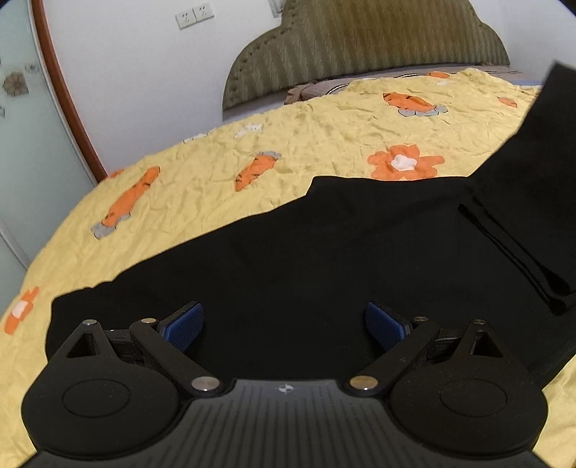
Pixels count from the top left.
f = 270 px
measured depth of the surface at (207, 372): 66 mm.
straight-line distance the surface at (463, 129) to the surface at (455, 199): 245 mm.
extra camera distance the surface at (484, 70) compared to the surface at (189, 397): 995 mm.
farther target (the surface at (68, 187), the surface at (463, 129)): The surface at (68, 187).
